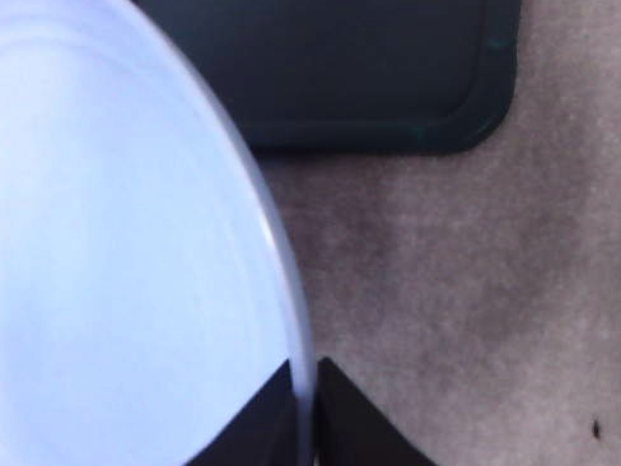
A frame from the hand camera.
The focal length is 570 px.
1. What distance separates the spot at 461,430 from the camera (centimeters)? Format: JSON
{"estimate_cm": 20.1}
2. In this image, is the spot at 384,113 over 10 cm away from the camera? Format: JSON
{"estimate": true}
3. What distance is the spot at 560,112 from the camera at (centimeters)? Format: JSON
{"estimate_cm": 20.0}
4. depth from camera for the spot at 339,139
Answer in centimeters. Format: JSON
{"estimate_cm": 23.5}
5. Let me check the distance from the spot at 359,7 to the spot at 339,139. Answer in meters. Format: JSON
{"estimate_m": 0.058}
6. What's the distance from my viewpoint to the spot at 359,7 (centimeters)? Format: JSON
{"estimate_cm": 24.3}
